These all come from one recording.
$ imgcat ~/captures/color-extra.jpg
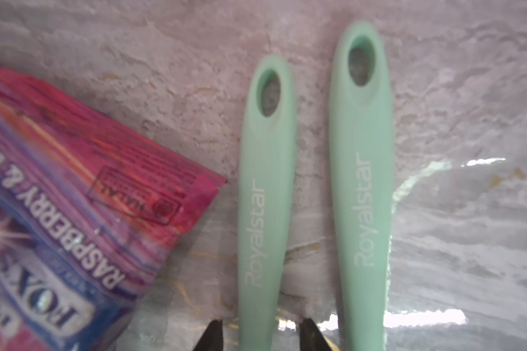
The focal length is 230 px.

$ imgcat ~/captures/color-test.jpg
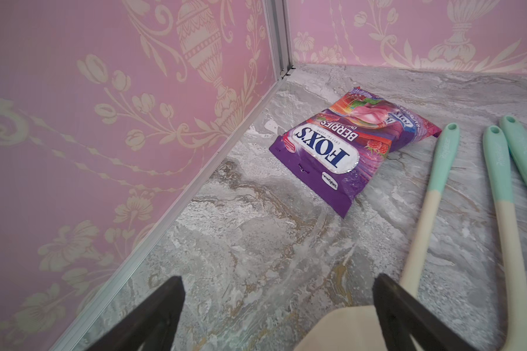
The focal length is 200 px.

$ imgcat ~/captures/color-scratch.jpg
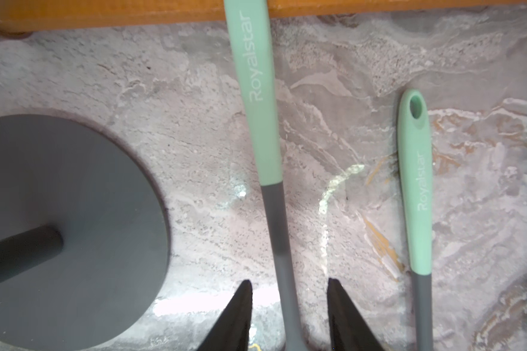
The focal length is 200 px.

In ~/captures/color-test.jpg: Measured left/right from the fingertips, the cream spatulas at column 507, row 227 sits 20 cm right.
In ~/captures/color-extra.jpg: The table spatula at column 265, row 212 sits 5 cm from the gripper's fingertips.
